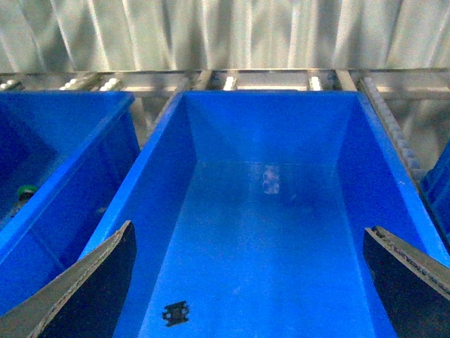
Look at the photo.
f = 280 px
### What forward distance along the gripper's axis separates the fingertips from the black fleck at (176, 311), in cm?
16.7 cm

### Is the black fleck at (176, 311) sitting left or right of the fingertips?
Left

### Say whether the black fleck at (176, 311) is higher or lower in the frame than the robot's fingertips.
Lower

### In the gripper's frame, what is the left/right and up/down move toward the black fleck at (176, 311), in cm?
Left 7.7 cm, then down 29.8 cm

